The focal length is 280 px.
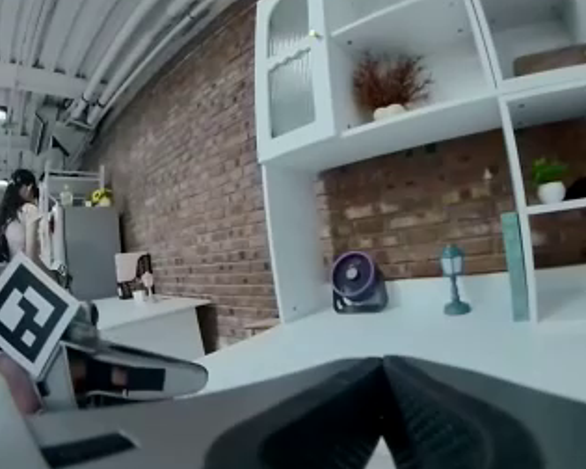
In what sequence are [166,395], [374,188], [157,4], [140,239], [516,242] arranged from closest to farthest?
1. [166,395]
2. [516,242]
3. [374,188]
4. [157,4]
5. [140,239]

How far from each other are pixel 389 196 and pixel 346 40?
1.748 feet

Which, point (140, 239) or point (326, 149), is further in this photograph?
point (140, 239)

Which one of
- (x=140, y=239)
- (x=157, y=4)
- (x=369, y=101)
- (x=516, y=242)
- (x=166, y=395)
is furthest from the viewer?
(x=140, y=239)

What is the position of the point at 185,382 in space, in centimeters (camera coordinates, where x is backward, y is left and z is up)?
(-24.5, 10.1, -12.9)

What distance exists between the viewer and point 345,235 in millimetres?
1067

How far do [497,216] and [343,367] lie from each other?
84.2 centimetres

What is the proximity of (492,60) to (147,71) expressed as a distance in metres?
2.699

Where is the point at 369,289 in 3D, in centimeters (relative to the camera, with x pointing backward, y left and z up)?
(-81.1, -22.0, -16.7)

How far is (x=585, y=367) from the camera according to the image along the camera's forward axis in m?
0.242

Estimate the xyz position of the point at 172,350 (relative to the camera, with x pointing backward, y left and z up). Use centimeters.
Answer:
(-147.1, 65.2, -59.8)

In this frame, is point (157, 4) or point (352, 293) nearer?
point (352, 293)

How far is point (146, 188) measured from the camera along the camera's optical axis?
7.318 feet

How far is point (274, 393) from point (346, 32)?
34.39 inches

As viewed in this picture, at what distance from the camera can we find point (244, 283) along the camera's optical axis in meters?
1.478

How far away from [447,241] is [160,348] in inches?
56.95

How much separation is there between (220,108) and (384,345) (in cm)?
150.2

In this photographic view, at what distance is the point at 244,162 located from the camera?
1.430m

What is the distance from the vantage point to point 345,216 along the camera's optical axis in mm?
1062

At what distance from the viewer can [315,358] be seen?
58.8cm

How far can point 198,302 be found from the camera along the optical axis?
166.9cm

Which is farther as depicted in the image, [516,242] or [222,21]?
[222,21]

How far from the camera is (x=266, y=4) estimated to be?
2.856 ft
